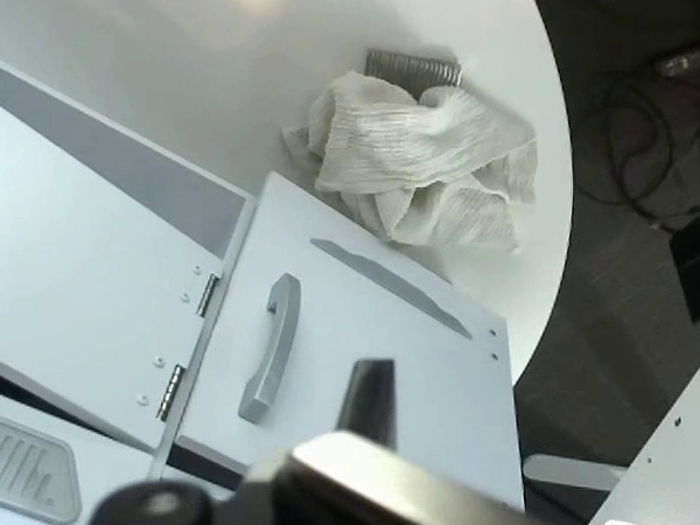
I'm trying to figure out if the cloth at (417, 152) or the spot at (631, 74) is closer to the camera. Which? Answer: The cloth at (417, 152), by the look of it.
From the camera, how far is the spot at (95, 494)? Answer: I'd estimate 0.448 m.
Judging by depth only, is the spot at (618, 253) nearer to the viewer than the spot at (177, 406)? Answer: No
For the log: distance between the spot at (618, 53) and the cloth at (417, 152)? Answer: I get 0.851 m.
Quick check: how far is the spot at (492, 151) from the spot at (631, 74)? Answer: That's roughly 0.812 m.
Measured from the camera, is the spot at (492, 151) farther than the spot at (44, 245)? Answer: Yes
